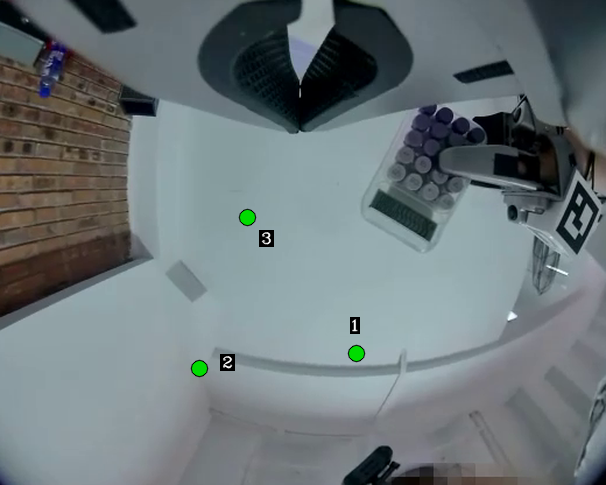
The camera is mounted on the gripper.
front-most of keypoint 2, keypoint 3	keypoint 3
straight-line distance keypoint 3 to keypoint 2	1387mm
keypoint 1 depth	1108mm
